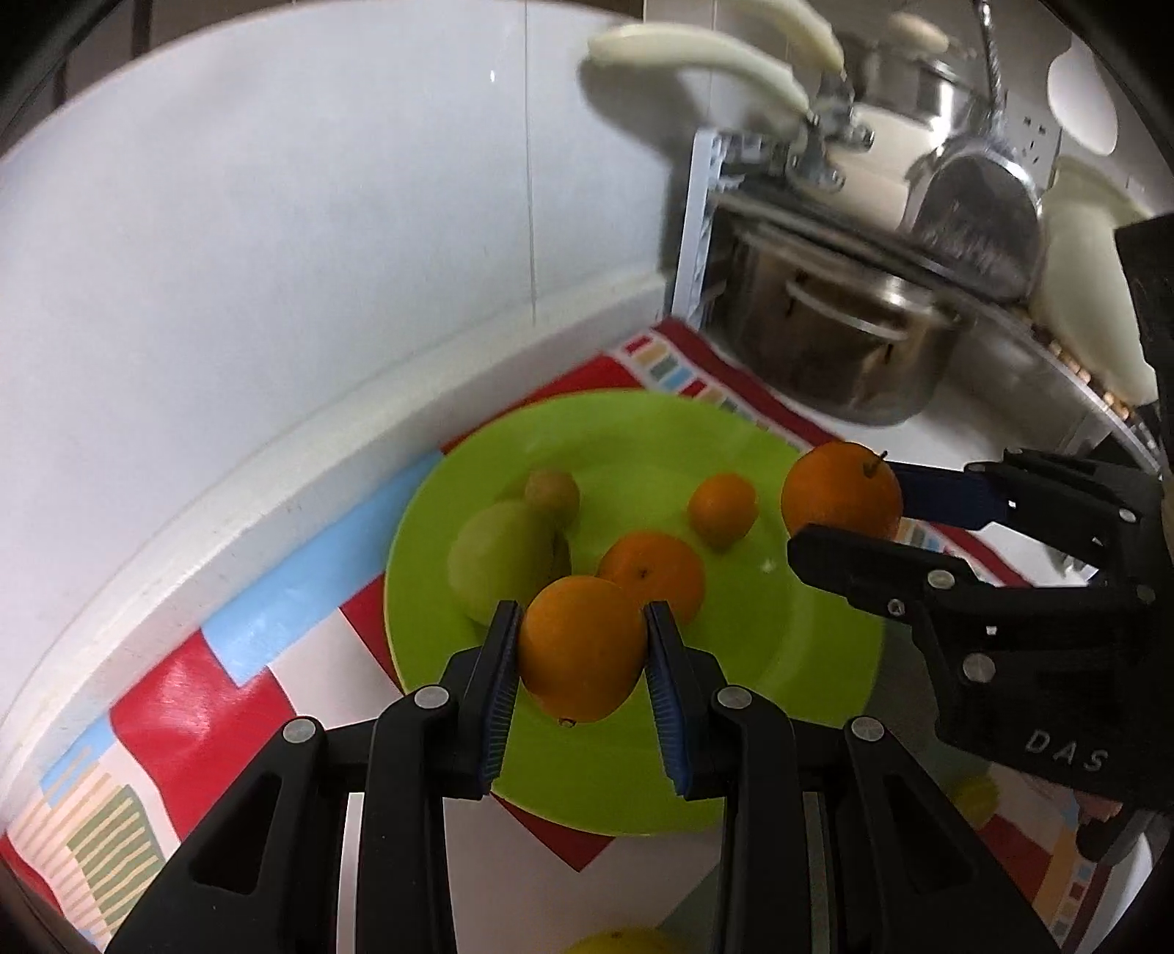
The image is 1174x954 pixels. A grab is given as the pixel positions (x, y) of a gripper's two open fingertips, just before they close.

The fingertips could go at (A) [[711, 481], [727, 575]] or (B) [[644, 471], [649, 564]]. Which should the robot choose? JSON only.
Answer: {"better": "A", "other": "misses"}

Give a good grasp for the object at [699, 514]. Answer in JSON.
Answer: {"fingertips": [[666, 502], [768, 547]]}

